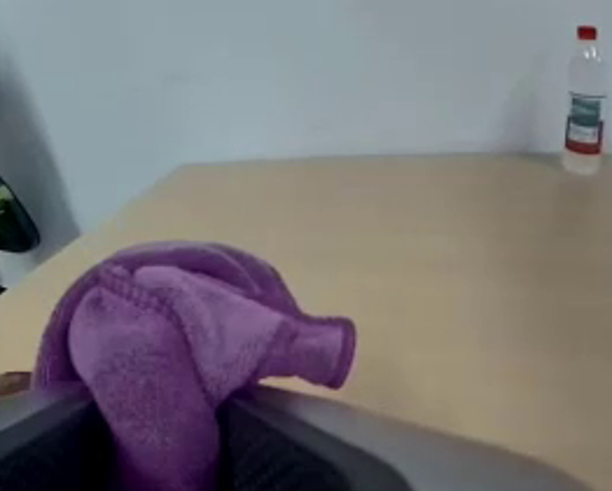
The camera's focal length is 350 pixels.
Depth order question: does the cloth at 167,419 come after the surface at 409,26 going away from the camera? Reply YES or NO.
NO
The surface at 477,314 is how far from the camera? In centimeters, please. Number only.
35.8
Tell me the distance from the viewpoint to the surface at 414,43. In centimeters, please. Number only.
63.3
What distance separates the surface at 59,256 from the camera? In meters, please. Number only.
0.480
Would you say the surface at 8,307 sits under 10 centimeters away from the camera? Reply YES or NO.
NO
